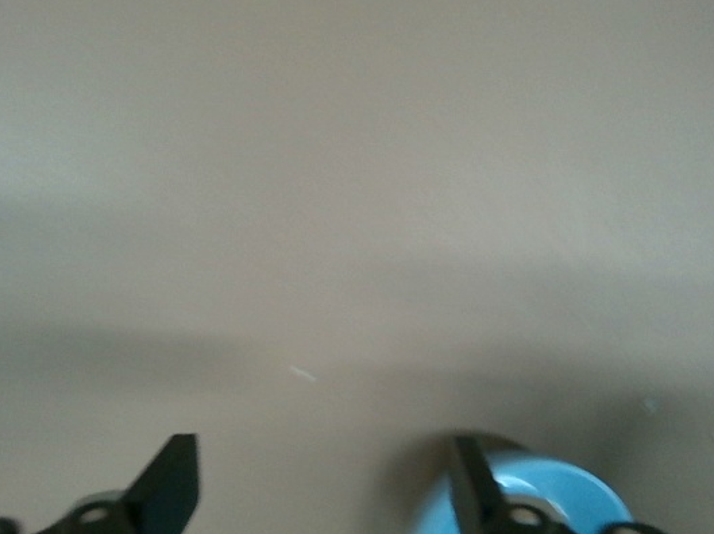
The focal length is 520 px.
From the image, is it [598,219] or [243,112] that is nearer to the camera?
[243,112]

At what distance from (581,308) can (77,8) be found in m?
0.339

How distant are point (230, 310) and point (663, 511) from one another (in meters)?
0.315

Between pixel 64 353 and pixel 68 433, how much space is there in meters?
0.047

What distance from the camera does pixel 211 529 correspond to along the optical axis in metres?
0.310

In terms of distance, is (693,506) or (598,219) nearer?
(598,219)

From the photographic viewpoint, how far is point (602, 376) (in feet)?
1.093

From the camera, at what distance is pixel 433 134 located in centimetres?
31.0

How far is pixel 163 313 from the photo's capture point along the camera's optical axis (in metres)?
0.298

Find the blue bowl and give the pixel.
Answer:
[554,507]

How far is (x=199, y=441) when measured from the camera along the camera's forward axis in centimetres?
30.5

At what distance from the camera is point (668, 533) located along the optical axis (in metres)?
0.347

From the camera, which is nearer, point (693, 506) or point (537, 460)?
point (537, 460)

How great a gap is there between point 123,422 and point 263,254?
12.7 cm

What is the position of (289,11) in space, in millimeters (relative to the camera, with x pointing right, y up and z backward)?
(-38, 144, -296)

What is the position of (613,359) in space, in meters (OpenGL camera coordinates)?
(0.164, -0.059, -0.333)

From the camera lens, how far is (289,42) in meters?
0.297

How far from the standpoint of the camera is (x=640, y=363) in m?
0.336
